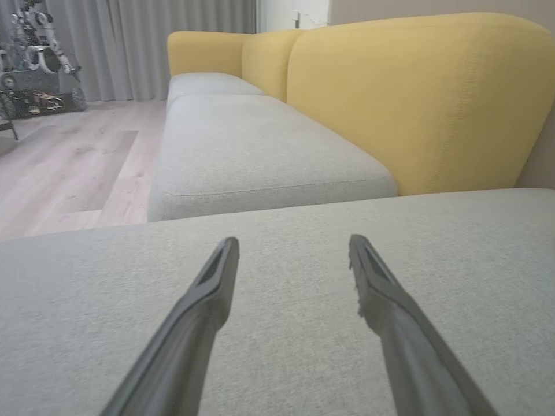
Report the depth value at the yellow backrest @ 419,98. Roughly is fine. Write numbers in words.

Sixty-four centimetres.

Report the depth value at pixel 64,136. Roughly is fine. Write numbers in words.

Two hundred centimetres.

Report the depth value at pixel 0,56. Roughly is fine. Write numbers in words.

Two hundred fifty-two centimetres.

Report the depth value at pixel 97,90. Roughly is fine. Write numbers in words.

Three hundred thirteen centimetres.

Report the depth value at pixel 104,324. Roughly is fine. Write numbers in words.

Twenty-three centimetres.

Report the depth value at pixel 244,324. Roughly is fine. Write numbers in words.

Twenty-three centimetres.

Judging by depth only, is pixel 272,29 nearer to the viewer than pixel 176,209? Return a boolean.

False

